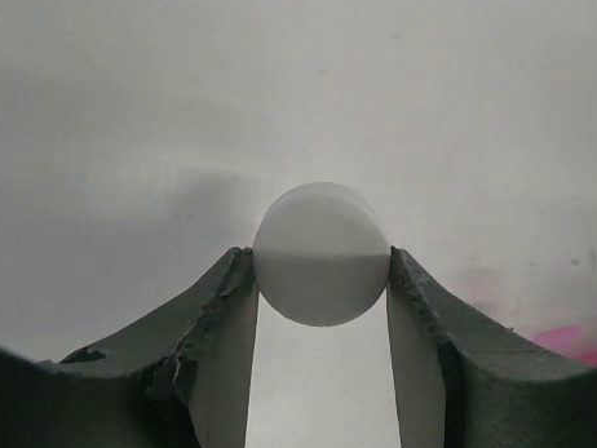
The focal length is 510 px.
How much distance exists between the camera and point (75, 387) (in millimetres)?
45

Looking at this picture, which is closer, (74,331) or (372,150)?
(74,331)

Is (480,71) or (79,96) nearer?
(79,96)

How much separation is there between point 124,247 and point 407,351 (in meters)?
0.120

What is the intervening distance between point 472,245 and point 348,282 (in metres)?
0.134

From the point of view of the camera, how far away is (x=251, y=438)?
0.207 metres

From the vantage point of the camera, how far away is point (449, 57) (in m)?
0.240

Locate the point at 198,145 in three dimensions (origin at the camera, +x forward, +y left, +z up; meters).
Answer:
(0.193, 0.038, 0.030)

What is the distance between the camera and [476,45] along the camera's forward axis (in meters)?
0.246

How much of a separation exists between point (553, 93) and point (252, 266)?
222 millimetres

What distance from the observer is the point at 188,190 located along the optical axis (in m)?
0.192

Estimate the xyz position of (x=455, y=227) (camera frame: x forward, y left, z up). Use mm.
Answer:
(245, -77, -2)

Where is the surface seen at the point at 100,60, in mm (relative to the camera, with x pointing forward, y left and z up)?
(177, 69, 57)

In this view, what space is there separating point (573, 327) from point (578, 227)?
0.187ft

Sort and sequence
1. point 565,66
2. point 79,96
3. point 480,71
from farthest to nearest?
point 565,66, point 480,71, point 79,96

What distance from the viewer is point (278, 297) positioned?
0.141 meters

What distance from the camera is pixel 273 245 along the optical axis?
13.7 centimetres

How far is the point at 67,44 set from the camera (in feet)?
0.567

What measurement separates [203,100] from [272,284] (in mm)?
87

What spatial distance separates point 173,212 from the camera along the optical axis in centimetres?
19.0

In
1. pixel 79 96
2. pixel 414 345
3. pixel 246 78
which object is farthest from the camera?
pixel 246 78

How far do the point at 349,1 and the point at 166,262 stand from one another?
135 millimetres

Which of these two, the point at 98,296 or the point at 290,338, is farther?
the point at 290,338
